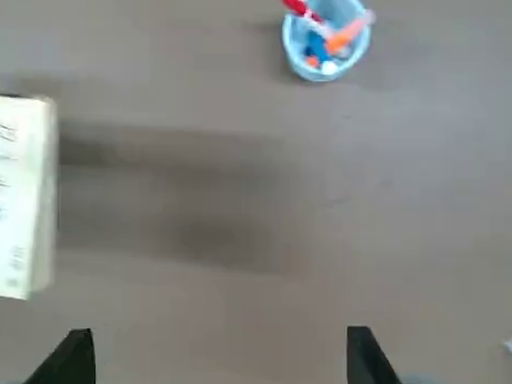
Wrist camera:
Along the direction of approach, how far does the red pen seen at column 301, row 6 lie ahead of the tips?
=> Something like 12.3 inches.
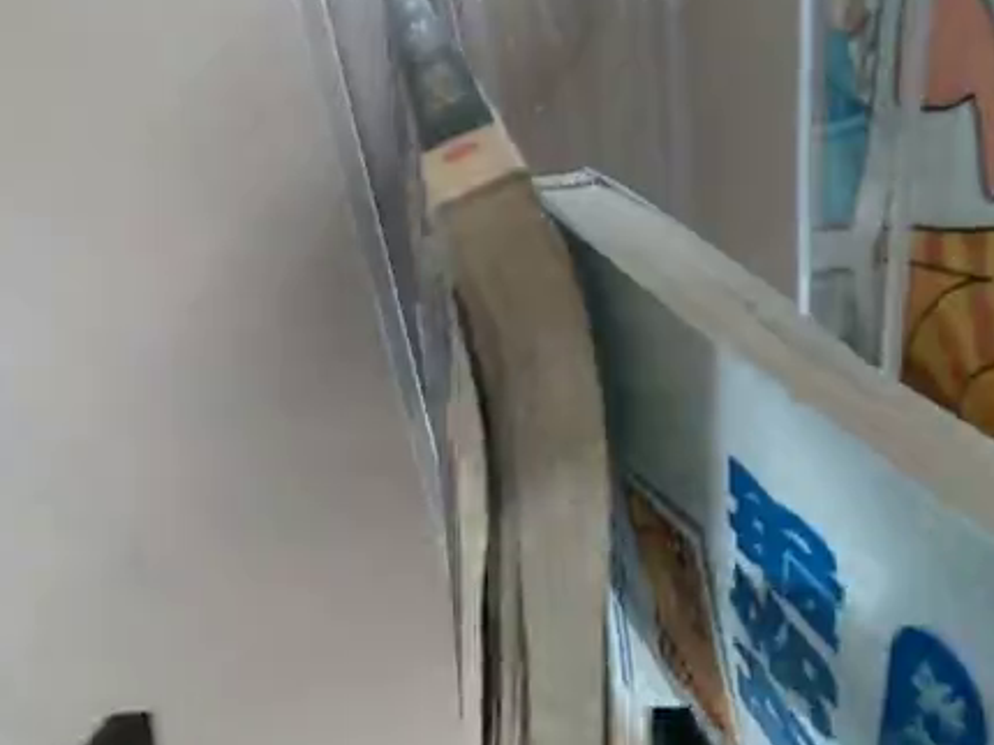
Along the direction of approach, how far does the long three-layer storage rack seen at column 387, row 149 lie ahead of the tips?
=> Something like 6.6 inches.
